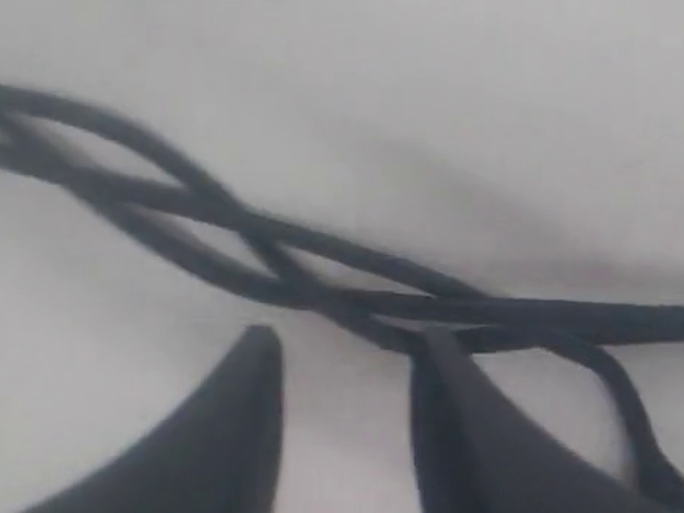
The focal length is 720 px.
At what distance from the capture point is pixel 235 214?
22.1 centimetres

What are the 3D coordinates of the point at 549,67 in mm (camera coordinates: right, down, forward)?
(62, -57, 212)

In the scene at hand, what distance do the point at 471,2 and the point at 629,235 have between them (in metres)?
0.085

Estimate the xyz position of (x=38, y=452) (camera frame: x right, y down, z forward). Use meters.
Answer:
(-0.090, 0.058, 0.221)

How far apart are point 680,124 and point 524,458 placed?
6.55 inches

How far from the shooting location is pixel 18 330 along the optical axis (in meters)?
0.220

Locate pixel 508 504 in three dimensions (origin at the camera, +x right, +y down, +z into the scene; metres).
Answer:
(0.015, 0.023, 0.068)

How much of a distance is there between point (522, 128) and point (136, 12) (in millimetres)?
126

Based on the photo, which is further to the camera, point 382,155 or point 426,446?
point 382,155

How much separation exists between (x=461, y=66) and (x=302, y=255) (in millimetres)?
75

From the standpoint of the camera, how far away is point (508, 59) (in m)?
0.212

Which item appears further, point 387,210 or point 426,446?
point 387,210

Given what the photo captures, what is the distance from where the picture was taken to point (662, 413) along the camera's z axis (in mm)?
216

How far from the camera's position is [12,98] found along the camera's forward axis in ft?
0.737

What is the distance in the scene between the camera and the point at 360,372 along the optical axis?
22.1cm

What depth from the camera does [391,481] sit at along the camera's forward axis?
221 millimetres

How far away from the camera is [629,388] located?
21.4 cm

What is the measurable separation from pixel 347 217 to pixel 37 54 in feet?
0.365

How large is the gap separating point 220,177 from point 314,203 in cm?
3.0

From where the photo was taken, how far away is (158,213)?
222mm
